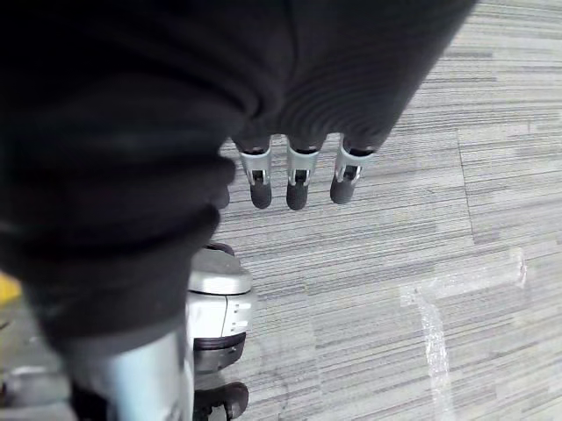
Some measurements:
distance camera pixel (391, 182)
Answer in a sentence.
The camera is 66.9 centimetres from pixel (391, 182).

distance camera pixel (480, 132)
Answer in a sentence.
The camera is 71.9 centimetres from pixel (480, 132).

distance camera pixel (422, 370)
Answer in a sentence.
The camera is 66.6 centimetres from pixel (422, 370).

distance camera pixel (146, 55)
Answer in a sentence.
The camera is 5.0 centimetres from pixel (146, 55).

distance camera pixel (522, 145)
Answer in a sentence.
The camera is 74.3 centimetres from pixel (522, 145).

